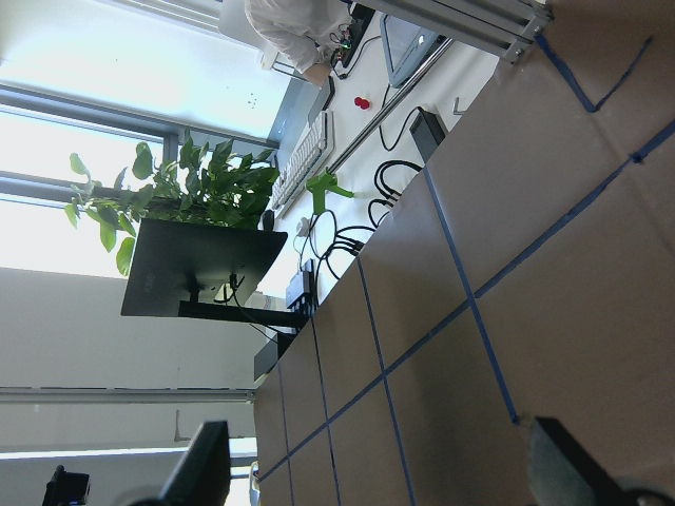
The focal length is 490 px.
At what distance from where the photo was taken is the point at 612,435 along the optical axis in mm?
437

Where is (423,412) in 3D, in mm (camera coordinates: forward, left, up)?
(690, -118, -225)

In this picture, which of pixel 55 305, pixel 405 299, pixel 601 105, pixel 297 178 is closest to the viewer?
pixel 601 105

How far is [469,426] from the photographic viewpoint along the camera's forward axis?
0.60 meters

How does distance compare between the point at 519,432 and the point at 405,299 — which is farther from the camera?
the point at 405,299

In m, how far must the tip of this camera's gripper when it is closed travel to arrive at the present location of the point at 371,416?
0.69

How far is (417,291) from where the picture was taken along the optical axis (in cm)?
73.7

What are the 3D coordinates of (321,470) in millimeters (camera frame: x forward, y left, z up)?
(966, 37, -429)

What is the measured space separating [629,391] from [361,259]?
0.54m

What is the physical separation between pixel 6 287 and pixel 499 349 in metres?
2.67

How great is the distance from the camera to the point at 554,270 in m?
0.51

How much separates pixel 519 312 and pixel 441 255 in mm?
166

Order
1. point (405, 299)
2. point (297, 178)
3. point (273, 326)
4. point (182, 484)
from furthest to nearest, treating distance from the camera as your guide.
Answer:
point (297, 178) → point (273, 326) → point (405, 299) → point (182, 484)

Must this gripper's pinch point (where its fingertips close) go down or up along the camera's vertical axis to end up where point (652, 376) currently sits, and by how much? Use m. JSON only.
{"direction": "down", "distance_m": 0.047}

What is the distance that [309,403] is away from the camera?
1.05 m

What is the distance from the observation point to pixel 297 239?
1.44 meters

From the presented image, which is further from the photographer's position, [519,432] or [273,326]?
[273,326]

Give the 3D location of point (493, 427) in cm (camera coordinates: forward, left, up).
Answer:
(56.8, -17.8, -20.2)

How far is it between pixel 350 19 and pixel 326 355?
0.86 metres

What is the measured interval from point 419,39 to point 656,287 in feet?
2.12

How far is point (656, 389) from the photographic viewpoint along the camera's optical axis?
0.41 m

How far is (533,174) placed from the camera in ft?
1.83

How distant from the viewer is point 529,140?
566 mm

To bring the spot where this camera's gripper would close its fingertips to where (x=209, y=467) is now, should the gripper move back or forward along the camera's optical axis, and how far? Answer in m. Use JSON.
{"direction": "back", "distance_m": 0.037}

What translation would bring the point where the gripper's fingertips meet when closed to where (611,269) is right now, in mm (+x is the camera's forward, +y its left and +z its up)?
(296, -241, 43)

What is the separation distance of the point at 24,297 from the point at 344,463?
7.454 ft

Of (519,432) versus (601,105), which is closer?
(601,105)
